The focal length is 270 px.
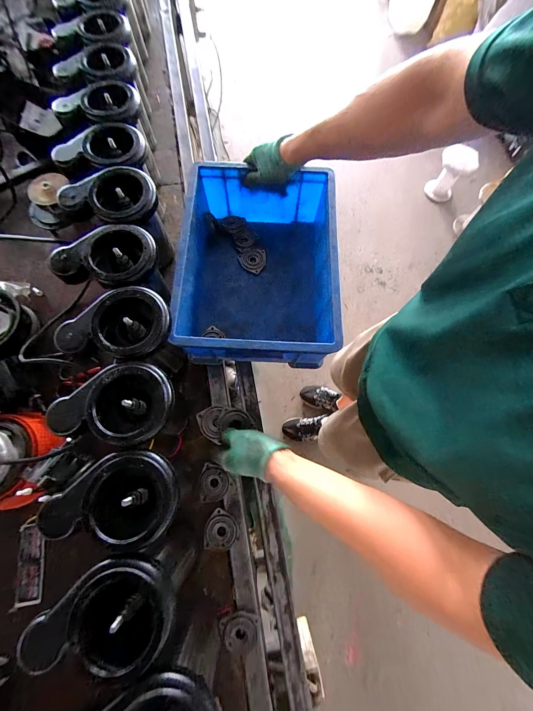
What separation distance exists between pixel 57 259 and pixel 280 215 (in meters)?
0.477

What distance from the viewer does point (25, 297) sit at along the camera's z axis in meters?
0.601

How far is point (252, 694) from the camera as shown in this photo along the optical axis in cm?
44.1

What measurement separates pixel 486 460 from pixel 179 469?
1.612 ft

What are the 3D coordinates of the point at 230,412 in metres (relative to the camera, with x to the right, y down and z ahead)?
(-0.064, 0.101, 0.486)

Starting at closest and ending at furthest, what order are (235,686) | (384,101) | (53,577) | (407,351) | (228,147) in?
(407,351) < (384,101) < (235,686) < (53,577) < (228,147)

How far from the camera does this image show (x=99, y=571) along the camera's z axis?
0.330m

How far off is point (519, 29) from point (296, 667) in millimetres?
830

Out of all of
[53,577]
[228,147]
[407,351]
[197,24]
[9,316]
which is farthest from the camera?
[228,147]

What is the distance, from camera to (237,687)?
17.20 inches

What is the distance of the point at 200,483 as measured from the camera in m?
0.531

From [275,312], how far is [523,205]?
0.437 m

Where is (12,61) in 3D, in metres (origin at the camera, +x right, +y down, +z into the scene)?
(-0.732, -0.846, 0.789)

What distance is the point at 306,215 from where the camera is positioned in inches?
25.99

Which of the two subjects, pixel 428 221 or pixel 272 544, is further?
pixel 428 221

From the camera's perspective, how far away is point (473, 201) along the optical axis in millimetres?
1692

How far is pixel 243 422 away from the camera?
0.499 meters

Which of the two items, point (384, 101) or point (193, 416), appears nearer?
point (384, 101)

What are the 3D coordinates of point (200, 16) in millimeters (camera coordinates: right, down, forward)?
(-296, -1524, 1232)

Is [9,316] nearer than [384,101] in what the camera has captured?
No

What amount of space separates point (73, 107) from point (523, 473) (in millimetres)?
878

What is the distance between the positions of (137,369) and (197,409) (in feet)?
0.621

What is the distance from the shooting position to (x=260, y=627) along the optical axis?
45.8 cm
